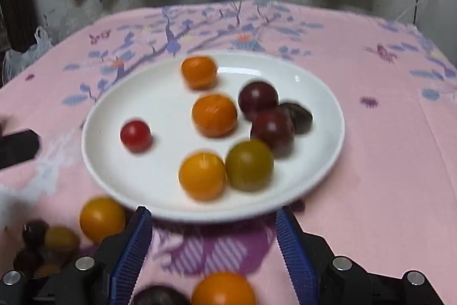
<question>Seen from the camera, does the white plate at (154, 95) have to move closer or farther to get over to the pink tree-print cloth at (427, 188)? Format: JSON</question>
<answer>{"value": "closer"}</answer>
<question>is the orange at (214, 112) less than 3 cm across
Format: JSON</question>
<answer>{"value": false}</answer>
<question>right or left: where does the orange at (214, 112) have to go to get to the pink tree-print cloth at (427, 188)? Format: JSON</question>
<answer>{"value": "right"}</answer>
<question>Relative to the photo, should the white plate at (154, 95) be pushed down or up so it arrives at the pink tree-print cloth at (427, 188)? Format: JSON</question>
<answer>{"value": "down"}</answer>
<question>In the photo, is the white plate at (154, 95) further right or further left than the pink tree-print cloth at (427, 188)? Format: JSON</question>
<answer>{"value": "left"}</answer>
